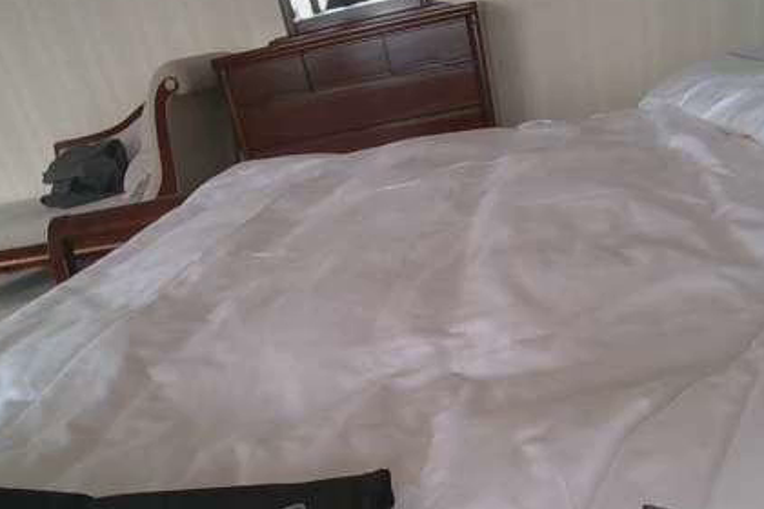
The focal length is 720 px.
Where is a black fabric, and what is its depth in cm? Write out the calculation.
Position in the image: (88, 173)
Opposite edges: (44, 182), (126, 165)
Span in the image = sqrt((126 - 44)^2 + (182 - 165)^2) = 84 px
Physical span ≈ 39.8 cm
Depth = focal length * physical span / span in the image = 720 * 39.8 / 84 = 341.1 cm
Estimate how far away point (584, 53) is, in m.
3.32
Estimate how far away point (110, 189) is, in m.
3.32
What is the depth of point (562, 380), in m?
0.54
